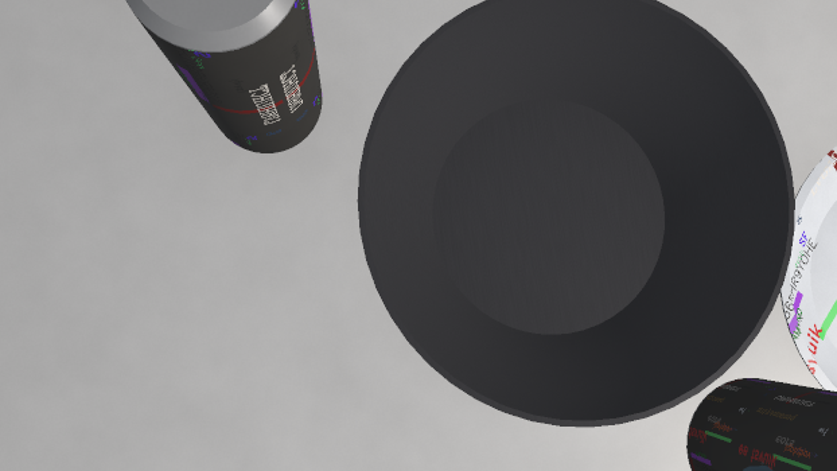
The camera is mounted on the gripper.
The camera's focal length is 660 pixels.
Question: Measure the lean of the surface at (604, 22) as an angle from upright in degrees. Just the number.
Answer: 35

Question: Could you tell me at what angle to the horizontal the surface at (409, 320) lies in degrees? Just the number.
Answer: 57

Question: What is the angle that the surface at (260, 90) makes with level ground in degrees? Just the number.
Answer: 90

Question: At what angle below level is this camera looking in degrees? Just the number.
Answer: 81

